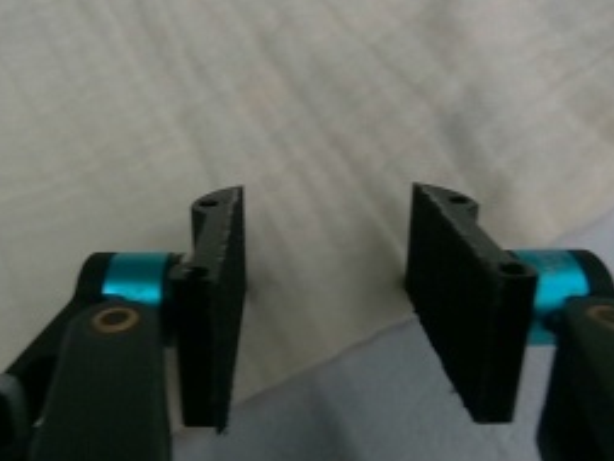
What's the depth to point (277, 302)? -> About 10.9 cm.
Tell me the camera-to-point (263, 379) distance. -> About 10.4 cm.
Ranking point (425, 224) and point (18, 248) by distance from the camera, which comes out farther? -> Point (18, 248).
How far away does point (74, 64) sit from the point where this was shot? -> About 12.6 cm.
